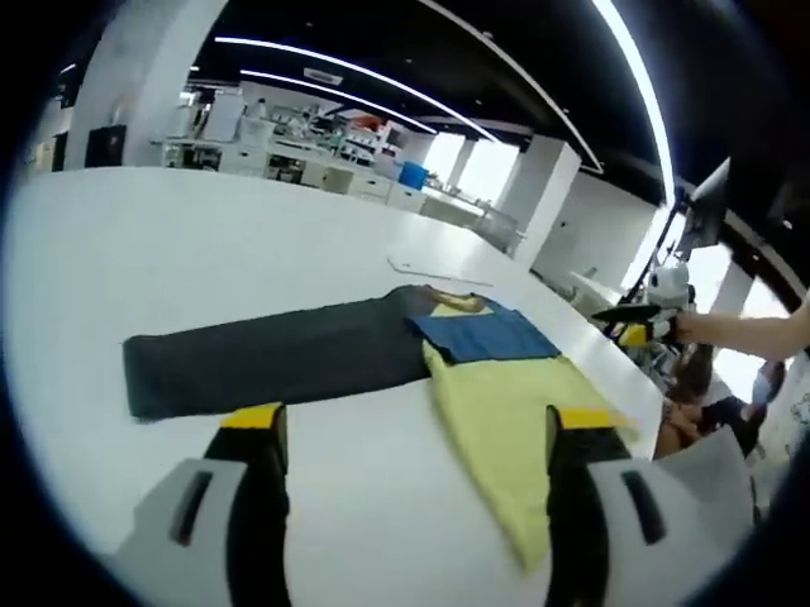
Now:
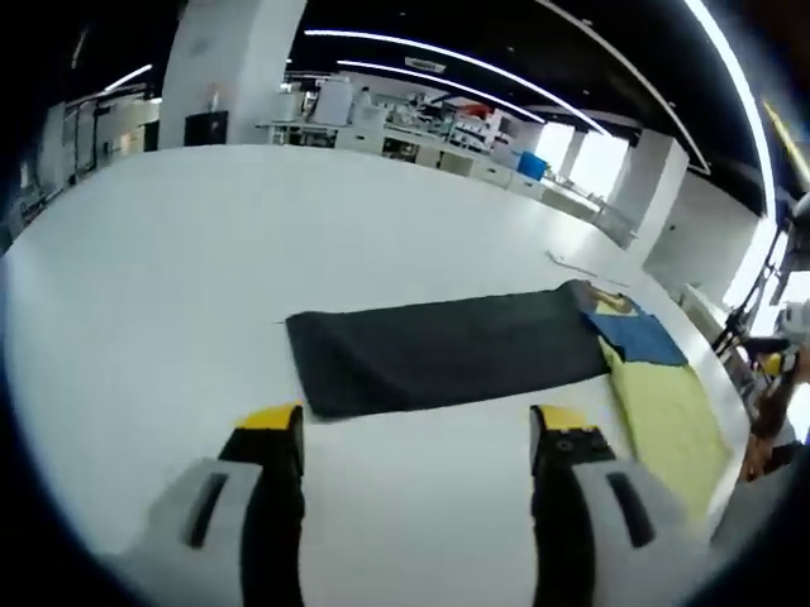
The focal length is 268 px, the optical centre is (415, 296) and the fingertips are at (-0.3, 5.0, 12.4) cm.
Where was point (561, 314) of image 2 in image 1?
[385, 321]
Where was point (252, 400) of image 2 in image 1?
[84, 418]
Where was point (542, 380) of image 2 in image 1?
[350, 387]
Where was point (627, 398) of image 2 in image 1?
[448, 403]
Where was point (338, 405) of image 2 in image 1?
[151, 412]
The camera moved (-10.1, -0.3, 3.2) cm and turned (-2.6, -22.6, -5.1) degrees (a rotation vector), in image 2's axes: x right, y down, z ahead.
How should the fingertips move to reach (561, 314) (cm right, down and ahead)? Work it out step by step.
In image 1: (385, 321)
Lens distortion: too large to triangulate
Estimated depth ≈ 30.6 cm
Right of the camera ≈ 18.8 cm
Down from the camera ≈ 2.3 cm
From the fingertips = (right, down, depth) - fingertips = (18.8, 2.3, 30.6) - (-0.3, 5.0, 12.4) = (19.1, -2.7, 18.2) cm
If I closed now, would that point be between the fingertips? no
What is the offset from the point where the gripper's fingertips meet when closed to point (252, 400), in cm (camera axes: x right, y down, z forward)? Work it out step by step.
In image 1: (84, 418)
Lens distortion: too large to triangulate
Estimated depth ≈ 13.4 cm
Right of the camera ≈ -10.1 cm
Down from the camera ≈ 6.4 cm
From the fingertips = (right, down, depth) - fingertips = (-10.1, 6.4, 13.4) - (-0.3, 5.0, 12.4) = (-9.8, 1.4, 1.0) cm
If I closed now, would that point be between the fingertips? no
